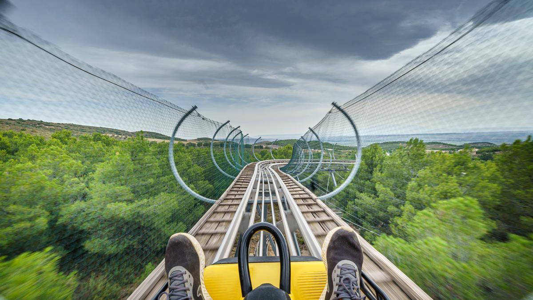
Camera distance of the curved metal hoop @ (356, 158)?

about 2837mm

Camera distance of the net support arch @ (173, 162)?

about 2770mm

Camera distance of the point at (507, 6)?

about 1107mm

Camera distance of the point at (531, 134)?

about 1028mm

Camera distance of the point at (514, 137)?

about 1064mm

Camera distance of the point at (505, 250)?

about 1036mm

